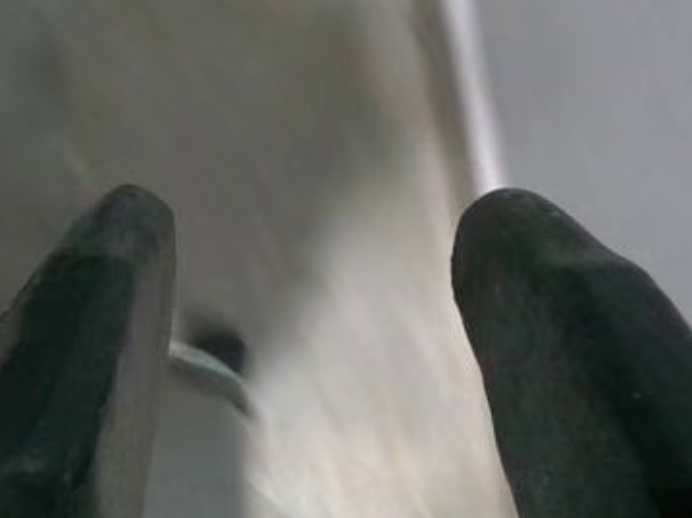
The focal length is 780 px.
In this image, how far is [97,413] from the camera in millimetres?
60

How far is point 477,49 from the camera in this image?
1.804 feet

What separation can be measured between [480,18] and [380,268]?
8.60 inches

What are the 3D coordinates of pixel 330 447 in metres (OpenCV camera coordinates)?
(-0.015, 0.153, 0.659)

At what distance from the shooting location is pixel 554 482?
0.077m

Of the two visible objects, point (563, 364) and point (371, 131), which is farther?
point (371, 131)

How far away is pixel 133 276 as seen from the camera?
73 millimetres

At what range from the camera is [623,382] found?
0.223 ft

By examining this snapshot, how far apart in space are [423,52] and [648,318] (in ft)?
1.939

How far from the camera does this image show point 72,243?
7.9cm

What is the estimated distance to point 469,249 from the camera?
4.04 inches

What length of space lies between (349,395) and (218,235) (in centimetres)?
16.9

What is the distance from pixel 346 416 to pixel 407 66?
0.291 metres

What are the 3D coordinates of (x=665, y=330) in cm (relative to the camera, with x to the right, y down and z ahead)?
(2.7, 0.6, 7.2)

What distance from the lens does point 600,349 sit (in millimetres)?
71

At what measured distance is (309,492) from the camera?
0.659 metres

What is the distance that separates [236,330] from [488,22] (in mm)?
308

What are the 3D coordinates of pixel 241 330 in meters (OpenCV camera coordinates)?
(-0.086, 0.058, 0.641)

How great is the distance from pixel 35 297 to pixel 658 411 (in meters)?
0.054
